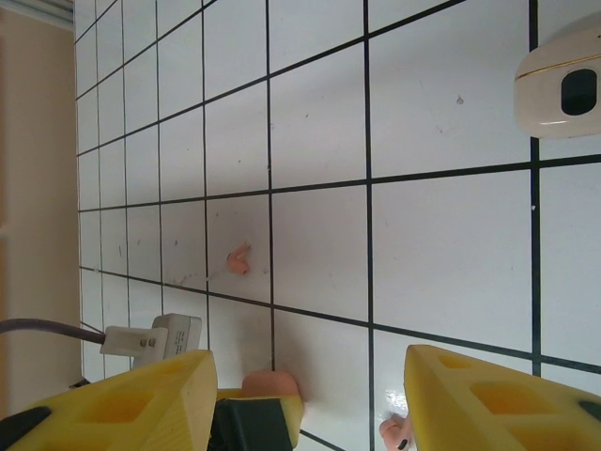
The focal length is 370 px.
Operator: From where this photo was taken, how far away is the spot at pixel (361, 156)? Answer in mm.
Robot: 261 mm
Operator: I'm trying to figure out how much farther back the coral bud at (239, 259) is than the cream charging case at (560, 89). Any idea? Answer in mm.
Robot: 185 mm
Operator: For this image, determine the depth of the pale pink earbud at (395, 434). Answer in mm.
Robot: 240 mm
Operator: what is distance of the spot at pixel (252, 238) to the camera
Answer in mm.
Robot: 342 mm
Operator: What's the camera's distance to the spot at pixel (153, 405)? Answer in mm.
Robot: 64 mm
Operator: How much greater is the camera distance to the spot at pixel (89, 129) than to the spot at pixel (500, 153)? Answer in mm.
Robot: 416 mm
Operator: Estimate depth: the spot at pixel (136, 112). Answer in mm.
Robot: 497 mm
